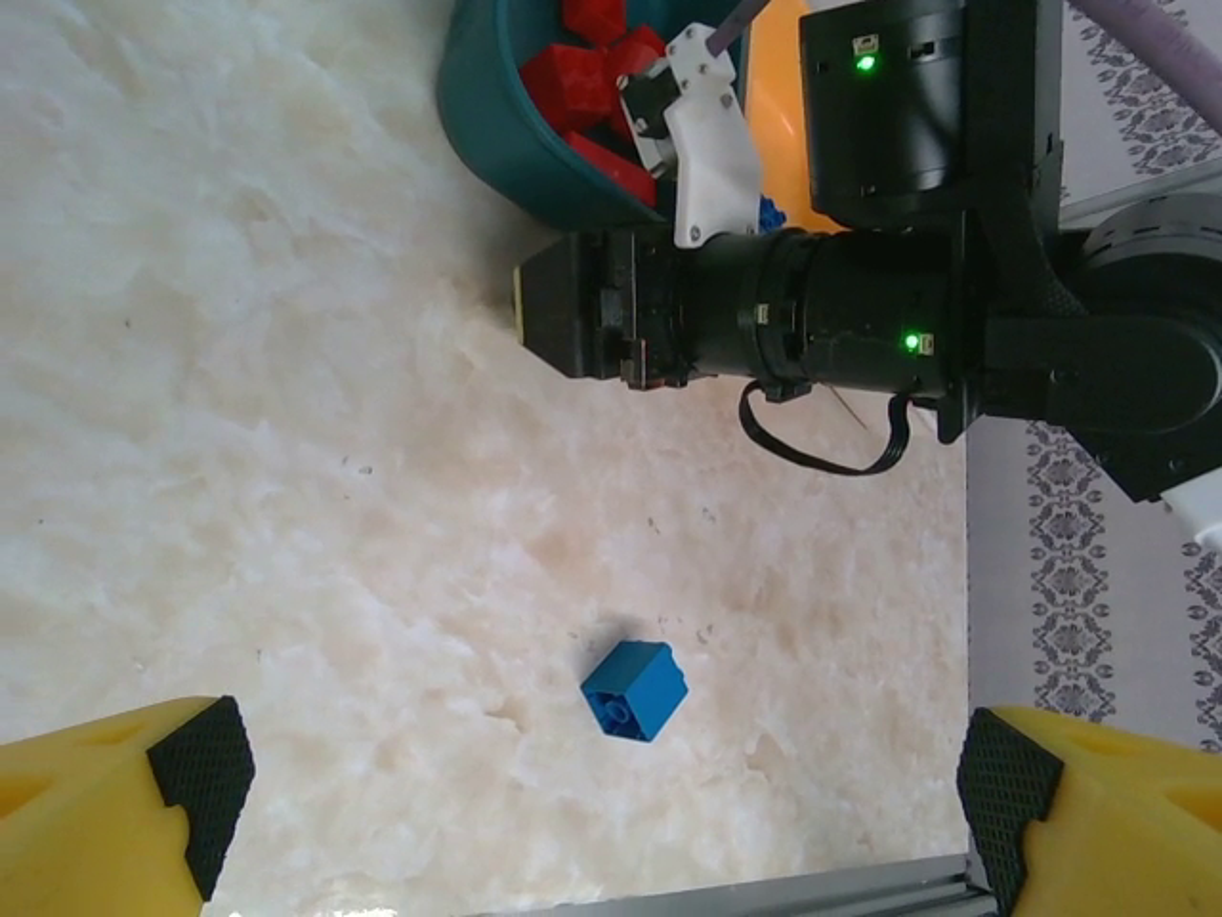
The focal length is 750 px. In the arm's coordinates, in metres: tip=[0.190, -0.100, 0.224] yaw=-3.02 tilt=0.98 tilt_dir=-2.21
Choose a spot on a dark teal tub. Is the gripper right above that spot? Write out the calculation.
Dark teal tub: pixel (503, 138)
Spot straight below the gripper: (123, 653)
Error right in the image ≈ 0.110 m
Error up in the image ≈ 0.218 m
Image right, in the arm's axes = (cos(yaw), sin(yaw)) = (cos(-3.02), sin(-3.02)) = (-0.993, -0.121)
Image up, in the arm's axes = (-sin(yaw), cos(yaw)) = (0.121, -0.993)
Move = error right · image right + error up · image up = 0.110 · (-0.993, -0.121) + 0.218 · (0.121, -0.993) = (-0.083, -0.230) m
New position = tip + move = (0.190, -0.100) + (-0.083, -0.230) = (0.107, -0.330) m
Distance to move = √((-0.083)² + (-0.230)²) = 0.245 m
Lined up (within 0.02 m)? 0.245 ≥ 0.02, so no
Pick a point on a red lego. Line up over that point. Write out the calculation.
Red lego: pixel (600, 33)
Spot straight below the gripper: (123, 653)
Error right in the image ≈ 0.192 m
Error up in the image ≈ 0.335 m
Image right, in the arm's axes = (cos(yaw), sin(yaw)) = (cos(-3.02), sin(-3.02)) = (-0.993, -0.121)
Image up, in the arm's axes = (-sin(yaw), cos(yaw)) = (0.121, -0.993)
Move = error right · image right + error up · image up = 0.192 · (-0.993, -0.121) + 0.335 · (0.121, -0.993) = (-0.150, -0.356) m
New position = tip + move = (0.190, -0.100) + (-0.150, -0.356) = (0.040, -0.456) m
Distance to move = √((-0.150)² + (-0.356)²) = 0.386 m
Lined up before moving (within 0.02 m)? 0.386 ≥ 0.02, so no
